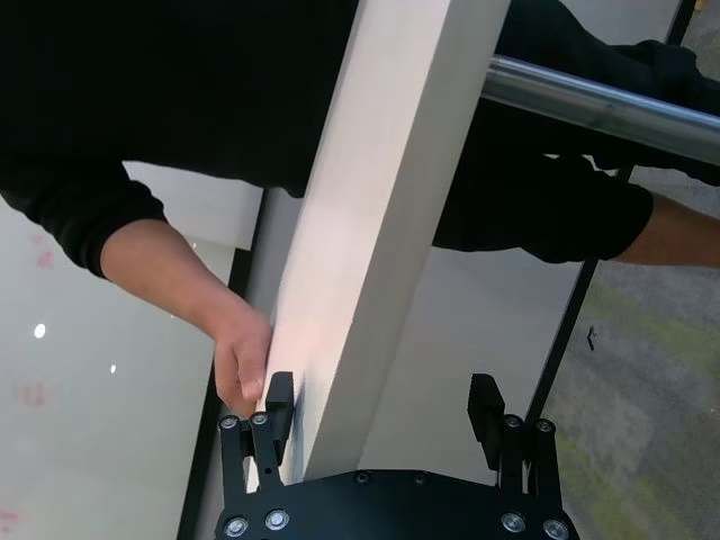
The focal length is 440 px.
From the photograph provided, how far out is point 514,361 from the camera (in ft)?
4.552

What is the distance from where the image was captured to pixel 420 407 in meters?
1.411

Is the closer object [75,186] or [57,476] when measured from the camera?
[75,186]

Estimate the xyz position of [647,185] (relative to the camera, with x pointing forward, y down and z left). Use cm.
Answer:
(111.3, -22.8, -74.4)

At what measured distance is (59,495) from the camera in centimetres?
139.2

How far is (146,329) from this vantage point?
128.3 centimetres

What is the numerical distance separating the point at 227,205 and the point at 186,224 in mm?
127

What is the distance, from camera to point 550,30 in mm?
480

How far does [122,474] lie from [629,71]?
1.626 meters

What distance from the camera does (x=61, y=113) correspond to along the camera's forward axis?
18.08 inches

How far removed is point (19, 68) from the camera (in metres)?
0.426

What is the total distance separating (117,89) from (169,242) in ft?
0.544

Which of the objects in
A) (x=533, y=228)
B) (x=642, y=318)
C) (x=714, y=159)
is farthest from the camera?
(x=642, y=318)

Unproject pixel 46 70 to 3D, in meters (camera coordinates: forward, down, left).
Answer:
(0.430, -0.201, 0.303)

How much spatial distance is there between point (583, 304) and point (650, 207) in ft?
2.180

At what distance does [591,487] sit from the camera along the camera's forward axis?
3.477 ft

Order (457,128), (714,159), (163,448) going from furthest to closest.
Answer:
(163,448)
(714,159)
(457,128)

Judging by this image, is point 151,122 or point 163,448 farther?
point 163,448

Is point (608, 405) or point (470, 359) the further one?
point (470, 359)

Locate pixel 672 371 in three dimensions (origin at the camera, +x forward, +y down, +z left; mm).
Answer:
(904, 201, -656)

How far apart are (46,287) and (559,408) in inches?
58.87

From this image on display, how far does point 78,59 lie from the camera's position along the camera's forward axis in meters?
0.428

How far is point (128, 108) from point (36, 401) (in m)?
1.238
